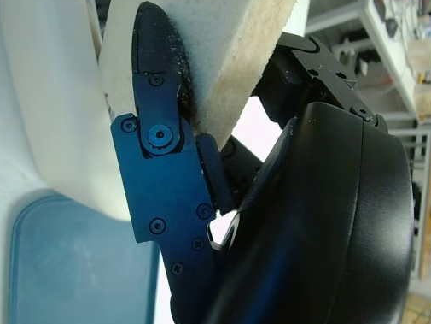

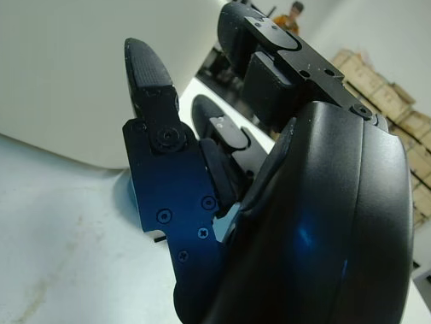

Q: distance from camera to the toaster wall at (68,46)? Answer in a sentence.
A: I'd say 6.3 in.
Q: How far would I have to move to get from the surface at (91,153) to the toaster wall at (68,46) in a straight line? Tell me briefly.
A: Approximately 3.1 in.
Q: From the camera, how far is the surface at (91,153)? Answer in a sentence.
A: The surface at (91,153) sits about 8.1 in away.
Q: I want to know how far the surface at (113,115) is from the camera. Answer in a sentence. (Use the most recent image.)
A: That's 7.5 in.
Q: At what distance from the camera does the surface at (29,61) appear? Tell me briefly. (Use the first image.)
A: Depth: 8.2 in.
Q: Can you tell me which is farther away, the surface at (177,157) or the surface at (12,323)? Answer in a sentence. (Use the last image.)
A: The surface at (12,323) is further away.
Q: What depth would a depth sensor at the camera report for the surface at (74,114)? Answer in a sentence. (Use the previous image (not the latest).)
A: It's about 6.8 in away.
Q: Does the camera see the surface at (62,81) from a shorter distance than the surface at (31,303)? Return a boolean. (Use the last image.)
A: false
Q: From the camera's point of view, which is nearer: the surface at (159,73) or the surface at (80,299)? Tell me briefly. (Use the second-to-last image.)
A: The surface at (159,73).
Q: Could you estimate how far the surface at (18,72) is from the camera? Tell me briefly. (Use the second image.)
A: Around 6.4 in.
